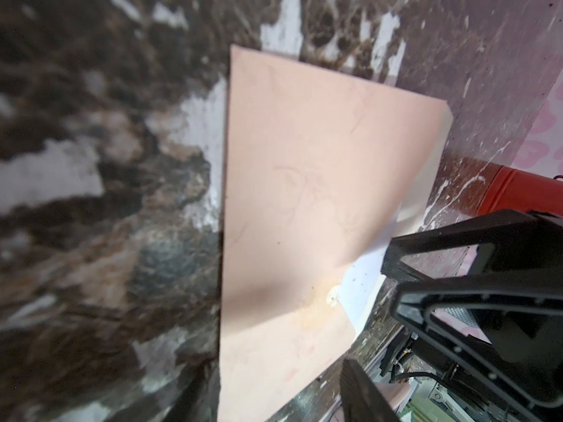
Input: Which way, up or down in its own camera frame, should the end effector shift to point directly at the smooth peach envelope?
Output: up
Input: How far forward until the jaws are level with the smooth peach envelope in cm? Leave out the unit.
Output: 2.9
Input: I need to line up with the smooth peach envelope. How far sideways in cm? Leave out the unit. Count left as positive.
Output: -2.0
